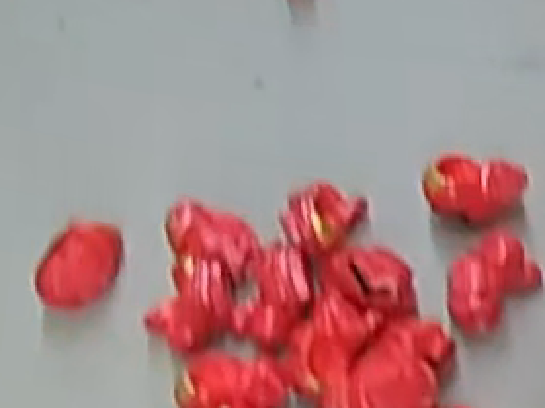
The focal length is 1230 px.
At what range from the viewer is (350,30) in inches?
11.76

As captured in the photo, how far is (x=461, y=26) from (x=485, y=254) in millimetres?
75

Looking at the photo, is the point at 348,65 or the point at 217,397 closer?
the point at 217,397

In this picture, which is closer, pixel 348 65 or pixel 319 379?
pixel 319 379

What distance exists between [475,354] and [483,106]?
0.201 ft

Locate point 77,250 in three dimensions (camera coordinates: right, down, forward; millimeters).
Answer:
(-40, 10, 263)

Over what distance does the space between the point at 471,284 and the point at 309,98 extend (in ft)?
0.227

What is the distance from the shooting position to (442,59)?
0.289 metres

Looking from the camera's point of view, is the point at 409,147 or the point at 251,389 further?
the point at 409,147

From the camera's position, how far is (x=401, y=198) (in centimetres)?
26.3

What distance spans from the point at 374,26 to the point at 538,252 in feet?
0.249

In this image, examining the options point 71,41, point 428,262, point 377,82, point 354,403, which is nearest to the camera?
point 354,403

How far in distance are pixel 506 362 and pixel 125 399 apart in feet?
0.256

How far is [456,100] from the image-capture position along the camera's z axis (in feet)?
0.923

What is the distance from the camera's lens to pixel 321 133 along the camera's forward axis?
28.2cm

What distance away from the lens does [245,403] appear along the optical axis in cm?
23.6

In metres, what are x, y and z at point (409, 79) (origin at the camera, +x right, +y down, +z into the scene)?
(0.032, -0.029, 0.287)

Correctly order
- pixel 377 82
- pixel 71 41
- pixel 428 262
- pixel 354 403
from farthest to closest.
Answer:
pixel 71 41, pixel 377 82, pixel 428 262, pixel 354 403

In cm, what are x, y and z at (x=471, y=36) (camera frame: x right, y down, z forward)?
(4.8, -4.1, 29.2)

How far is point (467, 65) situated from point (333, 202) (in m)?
0.053

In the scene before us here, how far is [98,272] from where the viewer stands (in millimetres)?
264

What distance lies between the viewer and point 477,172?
10.08 inches

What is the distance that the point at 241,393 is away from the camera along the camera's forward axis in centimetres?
23.8
